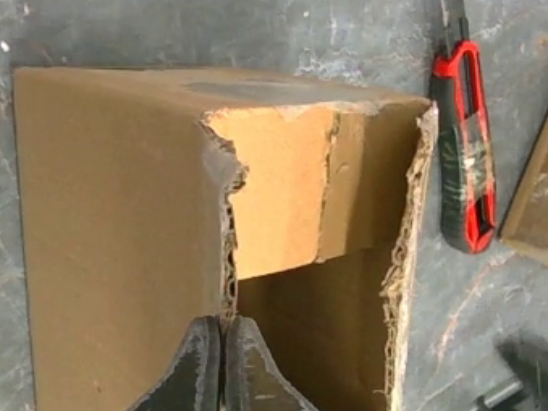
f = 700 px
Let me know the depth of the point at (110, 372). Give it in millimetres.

231 millimetres.

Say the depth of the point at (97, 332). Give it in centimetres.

23.4 centimetres.

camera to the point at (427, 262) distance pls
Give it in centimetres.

45.7 centimetres.

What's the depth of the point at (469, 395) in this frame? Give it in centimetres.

54.0 centimetres.

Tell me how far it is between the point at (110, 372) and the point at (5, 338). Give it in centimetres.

7.4 centimetres.

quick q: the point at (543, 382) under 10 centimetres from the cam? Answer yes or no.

No.

